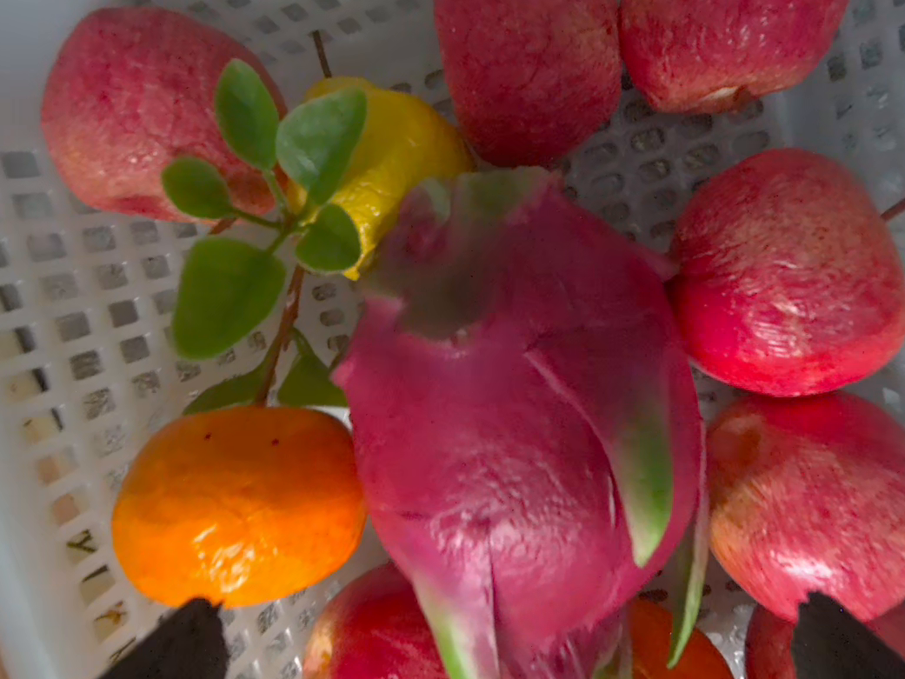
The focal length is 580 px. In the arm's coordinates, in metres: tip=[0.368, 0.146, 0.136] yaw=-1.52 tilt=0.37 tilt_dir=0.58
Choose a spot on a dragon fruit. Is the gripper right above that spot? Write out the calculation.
Dragon fruit: pixel (519, 406)
Where the gripper would land: (527, 551)
Gap right in the image ≈ -0.002 m
Gap up in the image ≈ 0.027 m
Image right, in the arm's axes = (cos(yaw), sin(yaw)) = (cos(-1.52), sin(-1.52)) = (0.051, -0.999)
Image up, in the arm's axes = (-sin(yaw), cos(yaw)) = (0.999, 0.051)
Move = gap right × image right + gap up × image up = -0.002 × (0.051, -0.999) + 0.027 × (0.999, 0.051) = (0.027, 0.003) m
Goal = tip + move = (0.368, 0.146) + (0.027, 0.003) = (0.395, 0.149) m
Length of the move = √(0.027² + 0.003²) = 0.027 m
Lined up (within 0.02 m)? 0.027 ≥ 0.02, so no
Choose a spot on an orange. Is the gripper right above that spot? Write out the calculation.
Orange: pixel (236, 506)
Where the gripper would land: (527, 551)
Gap right in the image ≈ -0.072 m
Gap up in the image ≈ -0.002 m
Image right, in the arm's axes = (cos(yaw), sin(yaw)) = (cos(-1.52), sin(-1.52)) = (0.051, -0.999)
Image up, in the arm's axes = (-sin(yaw), cos(yaw)) = (0.999, 0.051)
Move = gap right × image right + gap up × image up = -0.072 × (0.051, -0.999) + (-0.002) × (0.999, 0.051) = (-0.006, 0.072) m
Goal = tip + move = (0.368, 0.146) + (-0.006, 0.072) = (0.362, 0.218) m
Length of the move = √((-0.006)² + 0.072²) = 0.072 m
Lined up (within 0.02 m)? 0.072 ≥ 0.02, so no
